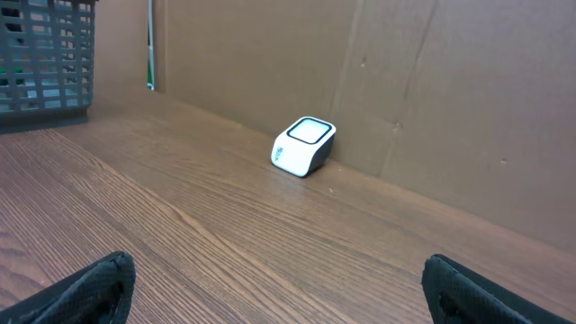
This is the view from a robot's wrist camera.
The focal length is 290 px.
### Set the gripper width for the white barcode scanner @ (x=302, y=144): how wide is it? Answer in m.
0.115 m

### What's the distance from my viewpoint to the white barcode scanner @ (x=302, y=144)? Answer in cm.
56.8 cm

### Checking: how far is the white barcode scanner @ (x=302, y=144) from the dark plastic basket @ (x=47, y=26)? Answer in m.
0.498 m

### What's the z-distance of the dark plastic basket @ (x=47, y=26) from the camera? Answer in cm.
50.6 cm

